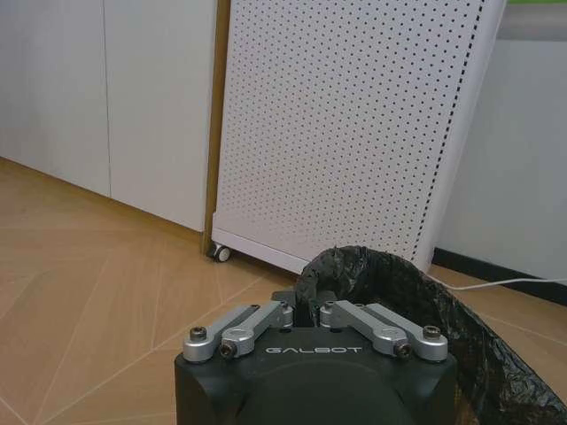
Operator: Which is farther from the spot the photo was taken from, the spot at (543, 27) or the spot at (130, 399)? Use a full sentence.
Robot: Depth comparison of the spot at (543, 27) and the spot at (130, 399): the farther is the spot at (543, 27).
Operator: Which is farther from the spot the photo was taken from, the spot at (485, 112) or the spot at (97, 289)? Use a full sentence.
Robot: Depth comparison of the spot at (485, 112) and the spot at (97, 289): the farther is the spot at (485, 112).
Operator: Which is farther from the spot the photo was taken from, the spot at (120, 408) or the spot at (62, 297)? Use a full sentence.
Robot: Depth comparison of the spot at (120, 408) and the spot at (62, 297): the farther is the spot at (62, 297).
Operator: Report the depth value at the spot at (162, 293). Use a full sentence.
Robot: The range from the camera to the spot at (162, 293) is 32.2 inches.
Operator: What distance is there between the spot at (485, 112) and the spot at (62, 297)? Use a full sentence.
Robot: As the crow flies, the spot at (485, 112) to the spot at (62, 297) is 47.3 inches.
